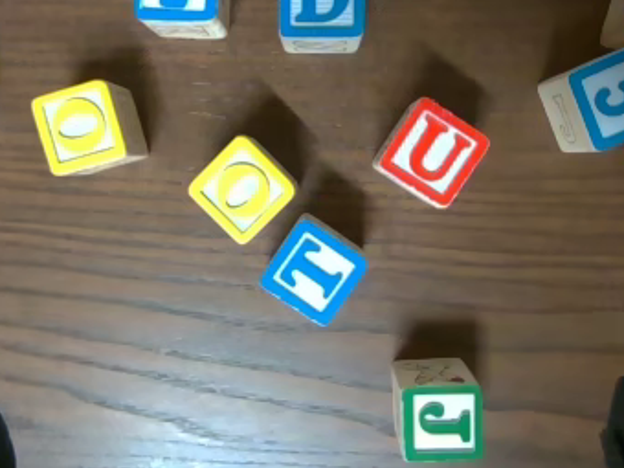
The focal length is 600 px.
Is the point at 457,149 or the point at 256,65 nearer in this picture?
the point at 457,149

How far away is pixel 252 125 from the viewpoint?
24.4 centimetres

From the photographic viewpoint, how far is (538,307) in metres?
0.251

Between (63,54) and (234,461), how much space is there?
18.8cm

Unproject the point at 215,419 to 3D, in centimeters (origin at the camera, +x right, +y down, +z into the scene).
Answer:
(-4.2, 8.1, 25.8)

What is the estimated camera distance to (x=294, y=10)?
20.9 cm

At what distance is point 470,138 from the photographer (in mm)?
213

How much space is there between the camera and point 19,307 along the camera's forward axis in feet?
0.833

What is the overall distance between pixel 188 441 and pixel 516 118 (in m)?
0.195

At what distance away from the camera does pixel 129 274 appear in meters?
0.252

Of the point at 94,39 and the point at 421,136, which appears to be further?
the point at 94,39

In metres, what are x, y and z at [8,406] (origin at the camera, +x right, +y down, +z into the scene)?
(-0.135, 0.077, 0.259)

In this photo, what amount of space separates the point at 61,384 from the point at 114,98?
12.8cm

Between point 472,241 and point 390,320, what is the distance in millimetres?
47

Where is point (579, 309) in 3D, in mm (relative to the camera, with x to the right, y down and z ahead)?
(111, 31, 251)

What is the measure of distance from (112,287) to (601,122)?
0.201 meters

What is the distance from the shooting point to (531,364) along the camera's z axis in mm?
254

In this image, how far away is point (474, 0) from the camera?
237 mm

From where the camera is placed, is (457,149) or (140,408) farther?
(140,408)

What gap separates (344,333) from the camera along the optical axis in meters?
0.253

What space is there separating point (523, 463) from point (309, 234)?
141 mm
